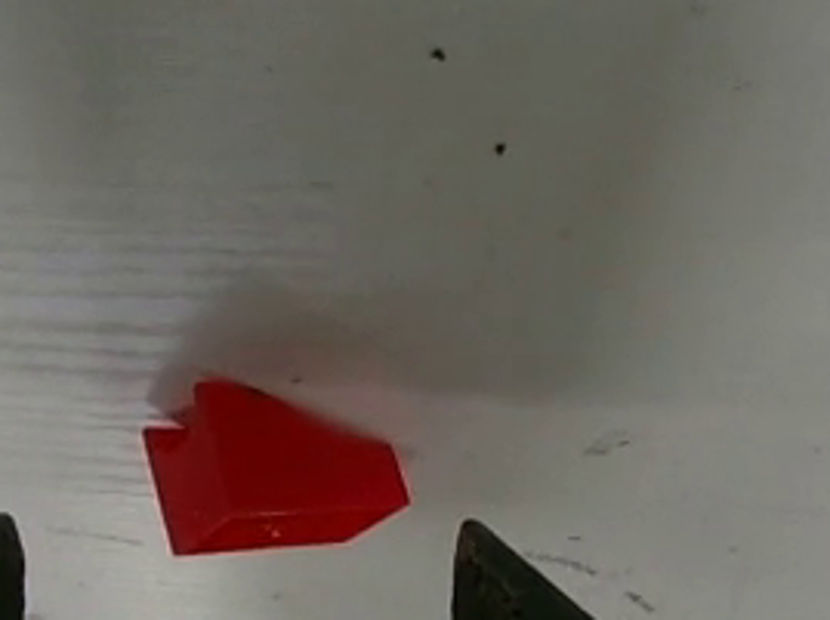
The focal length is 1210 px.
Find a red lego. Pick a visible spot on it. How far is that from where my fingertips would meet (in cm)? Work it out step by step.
Where the fingertips would meet: pixel (233, 541), depth ≈ 14.9 cm
Red lego: pixel (276, 470), depth ≈ 16.4 cm
Forward = object depth - fingertip depth = 16.4 - 14.9 = 1.5 cm
Right of the fingertips ≈ 0.5 cm
Down from the fingertips ≈ -0.8 cm
Distance = sqrt(forward^2 + right^2 + down^2) = sqrt(1.5^2 + 0.5^2 + (-0.8)^2) = 1.8 cm
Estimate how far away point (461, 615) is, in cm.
13.2
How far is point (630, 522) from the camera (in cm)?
19.5
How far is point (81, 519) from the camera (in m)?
0.200
